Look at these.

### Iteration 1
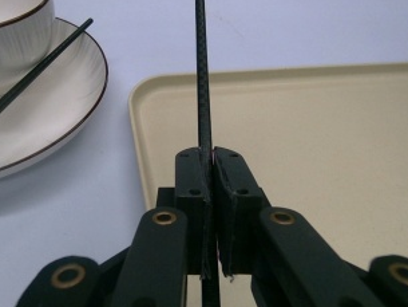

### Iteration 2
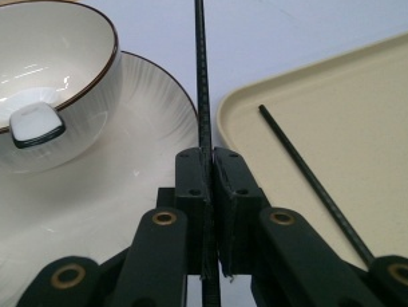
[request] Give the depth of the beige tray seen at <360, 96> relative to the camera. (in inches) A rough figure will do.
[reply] 9 inches.
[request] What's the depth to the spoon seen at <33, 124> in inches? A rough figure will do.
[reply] 4 inches.
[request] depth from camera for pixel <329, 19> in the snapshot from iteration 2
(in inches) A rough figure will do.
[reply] 12 inches.
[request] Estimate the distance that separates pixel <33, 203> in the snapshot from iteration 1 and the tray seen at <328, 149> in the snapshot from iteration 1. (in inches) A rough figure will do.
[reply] 8 inches.
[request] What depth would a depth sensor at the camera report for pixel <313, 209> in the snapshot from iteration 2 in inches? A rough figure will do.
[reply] 7 inches.
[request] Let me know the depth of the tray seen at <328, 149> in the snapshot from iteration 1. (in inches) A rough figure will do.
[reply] 9 inches.
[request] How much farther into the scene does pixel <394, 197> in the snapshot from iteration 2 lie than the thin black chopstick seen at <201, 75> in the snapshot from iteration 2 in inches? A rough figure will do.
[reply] 2 inches.
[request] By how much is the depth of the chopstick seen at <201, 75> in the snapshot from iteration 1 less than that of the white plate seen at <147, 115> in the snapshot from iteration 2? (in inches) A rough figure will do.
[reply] 3 inches.
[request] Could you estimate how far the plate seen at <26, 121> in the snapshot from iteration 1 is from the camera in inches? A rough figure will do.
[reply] 8 inches.
